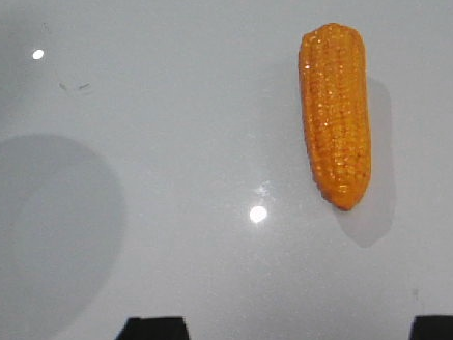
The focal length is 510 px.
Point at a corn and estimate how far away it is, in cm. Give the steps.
Position in the image: (333, 59)
Edges: (304, 118), (367, 114)
Apparent size = √((367 - 304)² + (118 - 114)²) = 63 px
Real size ≈ 4.0 cm
Depth = focal length × real size / apparent size = 510 × 4.0 / 63 = 32.4 cm
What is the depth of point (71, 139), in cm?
41.3
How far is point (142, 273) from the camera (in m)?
0.340
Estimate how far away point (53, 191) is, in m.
0.391
